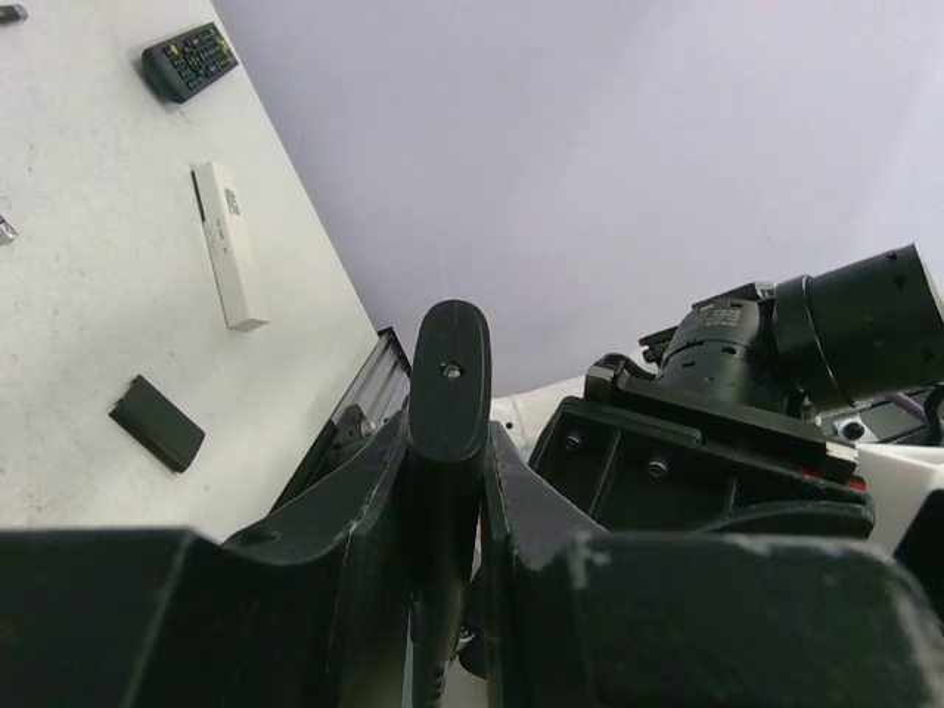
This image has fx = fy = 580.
### Would a 2 cm slot accommodate the white flat stick near (230, 245) widthwise?
no

### Tell me the actual length of the black battery cover near (157, 422). (Unit: cm) Answer in a sentence.
The longest side of the black battery cover near (157, 422) is approximately 6.2 cm.

### The white flat stick near (230, 245): how long (cm)? Answer in a sentence.
At its longest, the white flat stick near (230, 245) measures roughly 15.3 cm.

### Which lies at a shorter distance from the camera: the black battery cover near (157, 422) or the white flat stick near (230, 245)? Answer in a sentence.
Measured from the camera, the closer of the black battery cover near (157, 422) and the white flat stick near (230, 245) is the black battery cover.

### Now find how far the black battery cover near (157, 422) is from the black remote control near (446, 384). (Unit: cm) Answer in a sentence.
distance from the black remote control near (446, 384) to the black battery cover near (157, 422) is roughly 34.6 cm

### The black remote control near (446, 384) is how far from the camera (cm)? Answer in a sentence.
Measured from the camera, the black remote control near (446, 384) is 10.1 cm away.

